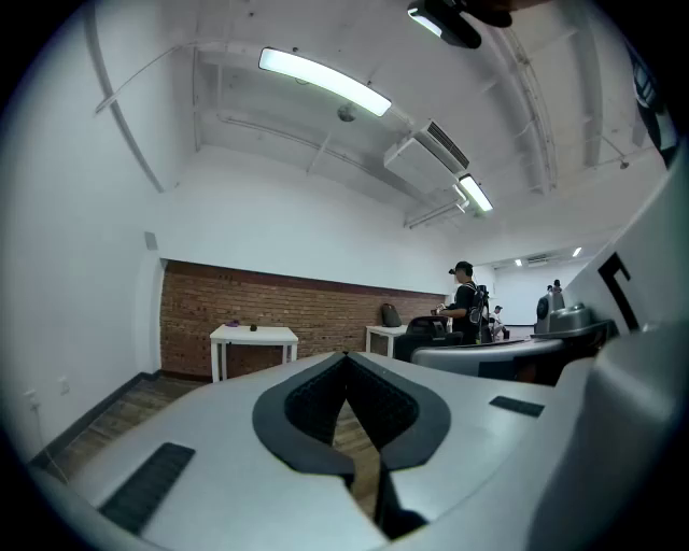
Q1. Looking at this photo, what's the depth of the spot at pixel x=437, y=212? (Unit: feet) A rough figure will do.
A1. 9 ft

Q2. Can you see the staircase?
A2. no

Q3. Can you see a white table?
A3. yes

